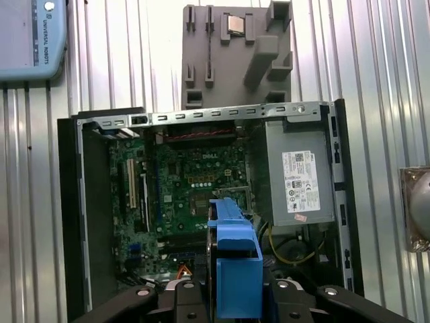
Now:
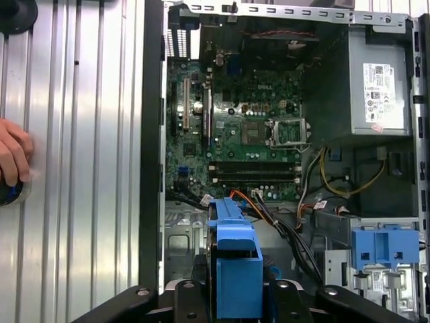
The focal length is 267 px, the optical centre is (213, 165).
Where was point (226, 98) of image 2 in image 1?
[172, 171]
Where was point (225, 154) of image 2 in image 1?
[175, 227]
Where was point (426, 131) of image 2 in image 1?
[349, 218]
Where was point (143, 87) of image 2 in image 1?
[62, 209]
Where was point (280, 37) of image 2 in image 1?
[194, 138]
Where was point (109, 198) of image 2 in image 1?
hidden
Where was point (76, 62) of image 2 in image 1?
[29, 148]
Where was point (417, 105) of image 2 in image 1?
[338, 193]
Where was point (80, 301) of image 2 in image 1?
out of view
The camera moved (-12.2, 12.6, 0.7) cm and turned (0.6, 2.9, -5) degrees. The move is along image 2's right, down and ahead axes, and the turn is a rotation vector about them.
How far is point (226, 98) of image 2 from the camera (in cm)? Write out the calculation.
Match in image 1: (172, 171)
Lens distortion: small
With the camera's turn undone = (172, 171) rotated by (-0.6, -2.9, 5) degrees = (158, 170)
Parallax in y = 170 - 98 = 72 px
Pixels from centre = 170 - 165 = 5 px
Depth = (focal length · move down - pixels from centre · move ahead) / parallax = (267 · 12.6 - 5 · 0.7) / 72 = (3364.2 - 3.5) / 72 = 3360.7 / 72 = 46.7 cm
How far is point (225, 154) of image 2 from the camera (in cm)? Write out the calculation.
Match in image 1: (175, 227)
Lens distortion: small
With the camera's turn undone = (175, 227) rotated by (-0.6, -2.9, 5) degrees = (156, 226)
Parallax in y = 226 - 154 = 72 px
Pixels from centre = 226 - 165 = 61 px
Depth = (focal length · move down - pixels from centre · move ahead) / parallax = (267 · 12.6 - 61 · 0.7) / 72 = (3364.2 - 42.7) / 72 = 3321.5 / 72 = 46.1 cm
